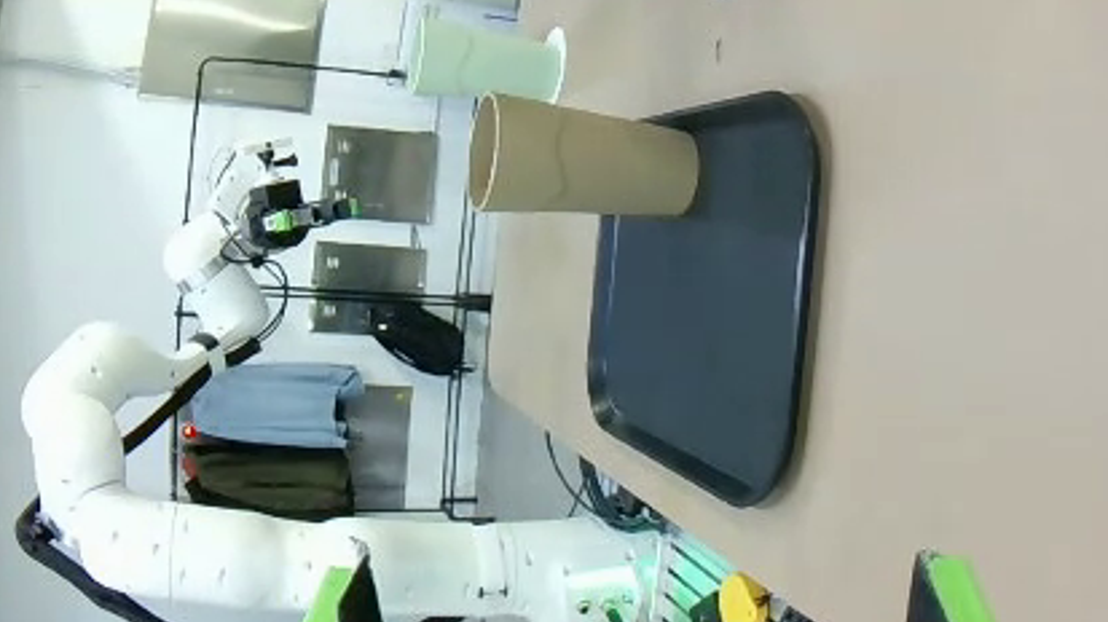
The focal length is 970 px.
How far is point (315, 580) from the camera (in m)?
0.995
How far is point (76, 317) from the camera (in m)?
3.870
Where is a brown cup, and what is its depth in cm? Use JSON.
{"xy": [540, 154], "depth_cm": 65.0}
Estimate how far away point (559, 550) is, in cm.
108.7
